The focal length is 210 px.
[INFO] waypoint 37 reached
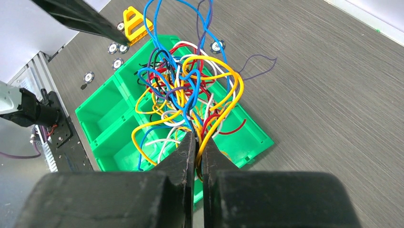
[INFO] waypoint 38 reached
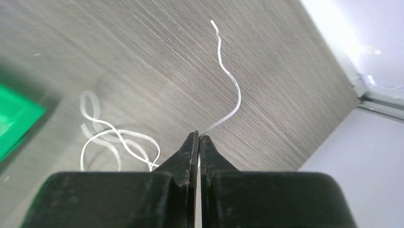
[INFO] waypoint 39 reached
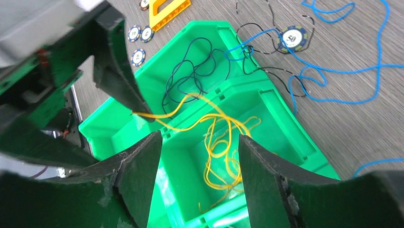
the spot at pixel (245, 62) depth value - 27.6 cm
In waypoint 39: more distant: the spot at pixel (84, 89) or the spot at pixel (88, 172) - the spot at pixel (84, 89)
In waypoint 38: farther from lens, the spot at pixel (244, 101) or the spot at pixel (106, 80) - the spot at pixel (244, 101)
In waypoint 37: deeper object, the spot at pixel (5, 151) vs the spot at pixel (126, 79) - the spot at pixel (5, 151)
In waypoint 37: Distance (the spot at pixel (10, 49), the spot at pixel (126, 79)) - 54.0 cm
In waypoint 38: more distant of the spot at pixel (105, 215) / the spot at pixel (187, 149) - the spot at pixel (187, 149)
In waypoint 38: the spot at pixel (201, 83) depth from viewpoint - 27.6 cm
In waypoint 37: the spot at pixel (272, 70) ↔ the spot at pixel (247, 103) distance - 9.3 cm
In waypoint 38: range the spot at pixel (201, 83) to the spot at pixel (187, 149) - 17.9 cm
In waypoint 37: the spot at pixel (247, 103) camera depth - 45.9 cm
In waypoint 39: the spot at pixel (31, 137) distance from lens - 12.0 cm
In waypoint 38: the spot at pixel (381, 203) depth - 31.7 cm
